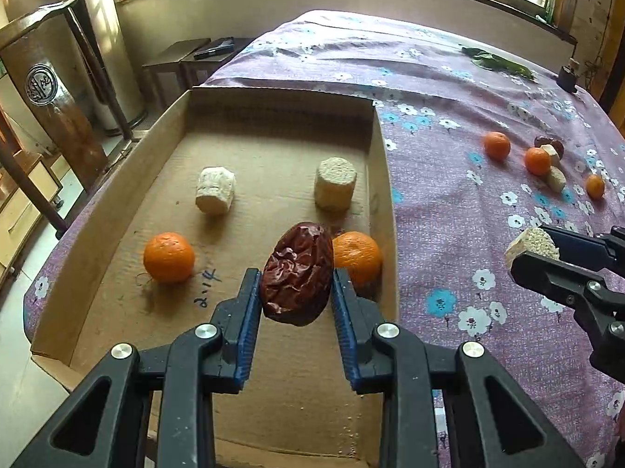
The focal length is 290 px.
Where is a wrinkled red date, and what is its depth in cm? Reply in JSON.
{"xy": [296, 277], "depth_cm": 10.7}
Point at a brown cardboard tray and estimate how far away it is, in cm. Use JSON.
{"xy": [296, 421], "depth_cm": 12.3}
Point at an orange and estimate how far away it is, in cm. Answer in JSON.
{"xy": [167, 254], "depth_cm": 16.3}
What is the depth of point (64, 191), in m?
1.31
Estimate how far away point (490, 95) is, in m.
0.36
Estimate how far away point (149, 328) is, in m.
0.15
